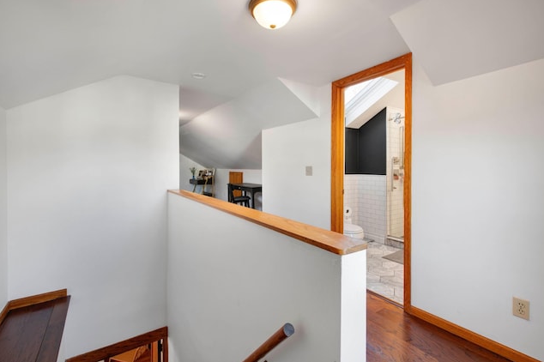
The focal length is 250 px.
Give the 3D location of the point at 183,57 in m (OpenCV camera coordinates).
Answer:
(-0.81, -1.13, 2.30)

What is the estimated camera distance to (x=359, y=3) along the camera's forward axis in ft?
4.98

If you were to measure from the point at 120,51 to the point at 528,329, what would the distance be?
3.48m

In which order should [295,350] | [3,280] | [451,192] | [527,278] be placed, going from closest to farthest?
[295,350]
[527,278]
[451,192]
[3,280]

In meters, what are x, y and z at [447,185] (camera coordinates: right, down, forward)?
(1.31, 0.04, 1.87)

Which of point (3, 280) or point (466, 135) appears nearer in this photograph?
point (466, 135)

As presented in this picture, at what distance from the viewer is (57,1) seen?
1.29 meters

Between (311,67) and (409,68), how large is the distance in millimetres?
875

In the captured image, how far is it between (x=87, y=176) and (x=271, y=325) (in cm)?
245

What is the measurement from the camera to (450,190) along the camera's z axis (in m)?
1.86

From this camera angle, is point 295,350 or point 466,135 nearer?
point 295,350

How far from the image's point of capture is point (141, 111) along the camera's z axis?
2847mm

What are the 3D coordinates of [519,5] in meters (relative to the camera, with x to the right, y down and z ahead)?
(1.29, -0.92, 1.30)

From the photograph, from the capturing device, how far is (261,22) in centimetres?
154

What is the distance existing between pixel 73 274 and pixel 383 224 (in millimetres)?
4151

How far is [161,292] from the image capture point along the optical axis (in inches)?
120

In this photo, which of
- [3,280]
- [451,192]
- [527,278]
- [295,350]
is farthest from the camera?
[3,280]

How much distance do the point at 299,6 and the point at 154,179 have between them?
232 cm

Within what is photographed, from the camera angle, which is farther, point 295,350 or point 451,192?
point 451,192

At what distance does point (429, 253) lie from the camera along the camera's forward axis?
1.97 m

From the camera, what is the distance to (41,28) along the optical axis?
1.43 meters

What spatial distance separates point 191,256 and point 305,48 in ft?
6.82

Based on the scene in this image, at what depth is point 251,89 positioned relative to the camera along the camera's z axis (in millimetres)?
3229
